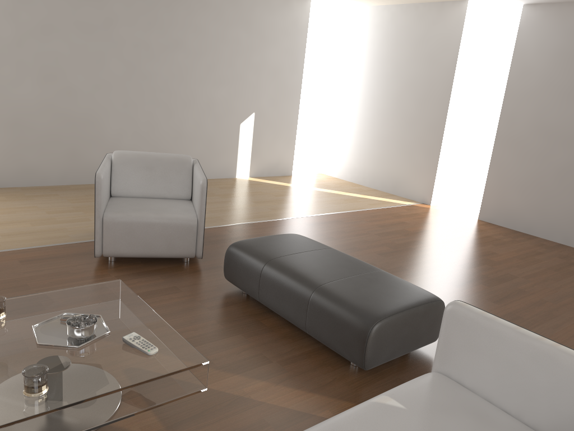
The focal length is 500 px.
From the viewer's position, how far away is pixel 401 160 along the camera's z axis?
23.1ft

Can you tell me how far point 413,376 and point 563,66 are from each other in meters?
4.34

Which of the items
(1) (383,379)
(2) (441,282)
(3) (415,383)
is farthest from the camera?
(2) (441,282)

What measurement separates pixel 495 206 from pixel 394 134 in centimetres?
180

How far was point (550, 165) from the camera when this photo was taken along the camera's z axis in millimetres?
5492

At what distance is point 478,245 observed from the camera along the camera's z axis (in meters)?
5.06

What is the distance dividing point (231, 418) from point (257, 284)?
1034 mm

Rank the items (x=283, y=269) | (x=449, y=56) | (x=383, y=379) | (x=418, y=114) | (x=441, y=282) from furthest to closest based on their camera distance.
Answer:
(x=418, y=114), (x=449, y=56), (x=441, y=282), (x=283, y=269), (x=383, y=379)

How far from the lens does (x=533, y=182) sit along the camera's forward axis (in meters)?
5.65

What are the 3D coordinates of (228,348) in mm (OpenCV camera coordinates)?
(-305, 701, 2616)

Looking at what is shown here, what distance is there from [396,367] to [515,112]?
13.9 feet

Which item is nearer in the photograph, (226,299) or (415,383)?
(415,383)

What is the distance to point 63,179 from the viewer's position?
5632 millimetres

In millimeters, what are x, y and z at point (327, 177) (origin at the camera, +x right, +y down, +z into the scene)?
(652, -607, 7973)

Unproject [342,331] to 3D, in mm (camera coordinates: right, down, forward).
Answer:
(279, 580, 2490)

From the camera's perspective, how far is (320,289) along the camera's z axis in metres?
2.67

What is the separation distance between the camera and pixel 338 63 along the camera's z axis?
781 centimetres

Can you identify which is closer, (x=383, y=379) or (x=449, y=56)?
(x=383, y=379)

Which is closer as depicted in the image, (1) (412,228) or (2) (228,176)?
(1) (412,228)

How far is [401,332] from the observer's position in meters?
2.53

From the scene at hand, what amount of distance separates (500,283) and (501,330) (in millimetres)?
2535

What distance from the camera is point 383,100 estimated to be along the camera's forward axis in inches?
283

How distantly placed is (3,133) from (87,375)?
4.27 m
